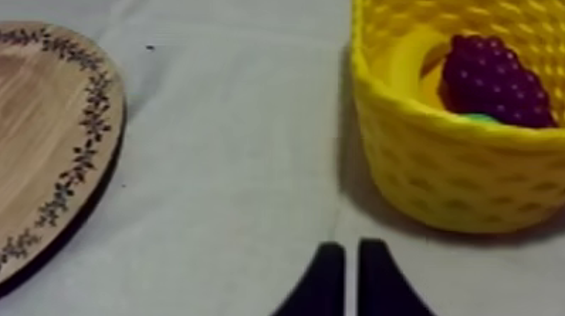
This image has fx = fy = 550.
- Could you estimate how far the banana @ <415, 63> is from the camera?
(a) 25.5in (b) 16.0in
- b
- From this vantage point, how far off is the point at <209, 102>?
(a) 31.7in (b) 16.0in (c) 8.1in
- b
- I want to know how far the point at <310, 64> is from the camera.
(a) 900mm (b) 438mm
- b
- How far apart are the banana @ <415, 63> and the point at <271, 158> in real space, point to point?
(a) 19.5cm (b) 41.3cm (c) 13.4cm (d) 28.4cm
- c
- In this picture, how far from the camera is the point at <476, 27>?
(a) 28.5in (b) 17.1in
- b
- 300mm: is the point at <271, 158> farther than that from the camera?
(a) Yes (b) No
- a
